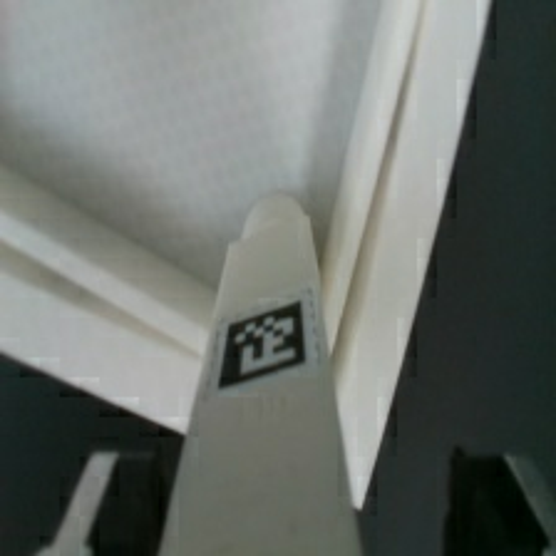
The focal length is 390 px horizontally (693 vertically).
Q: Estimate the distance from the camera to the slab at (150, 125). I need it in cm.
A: The slab at (150, 125) sits about 16.3 cm away.
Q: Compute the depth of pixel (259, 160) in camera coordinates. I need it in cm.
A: It's 16.7 cm away.
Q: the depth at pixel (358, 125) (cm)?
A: It's roughly 15.5 cm from the lens.
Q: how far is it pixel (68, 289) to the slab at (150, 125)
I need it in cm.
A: The distance is about 4.8 cm.
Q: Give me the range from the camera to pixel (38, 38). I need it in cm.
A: About 15.6 cm from the camera.
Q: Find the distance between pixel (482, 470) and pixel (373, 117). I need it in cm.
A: Approximately 8.0 cm.
